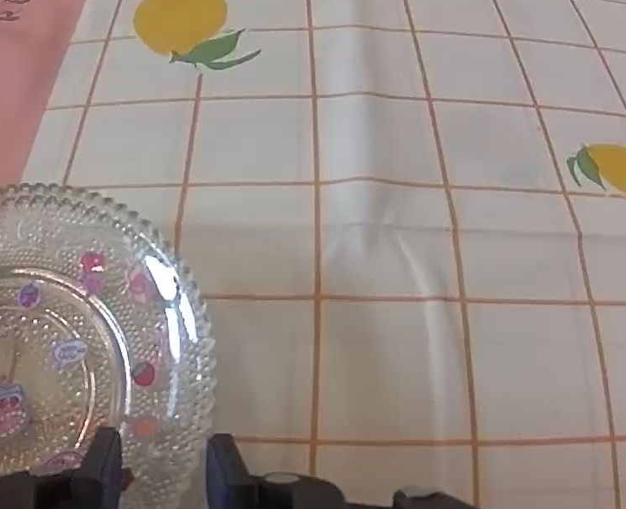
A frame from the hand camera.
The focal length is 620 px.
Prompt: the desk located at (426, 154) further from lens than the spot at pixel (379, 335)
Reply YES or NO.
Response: YES.

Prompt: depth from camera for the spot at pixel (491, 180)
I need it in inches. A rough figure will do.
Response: 9 in.

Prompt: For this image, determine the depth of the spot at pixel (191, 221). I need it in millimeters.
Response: 223 mm.

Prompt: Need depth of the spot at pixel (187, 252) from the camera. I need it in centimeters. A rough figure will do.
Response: 22 cm.

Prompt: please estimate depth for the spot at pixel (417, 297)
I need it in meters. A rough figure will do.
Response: 0.21 m.

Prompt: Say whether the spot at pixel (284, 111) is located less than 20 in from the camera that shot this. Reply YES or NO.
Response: YES.

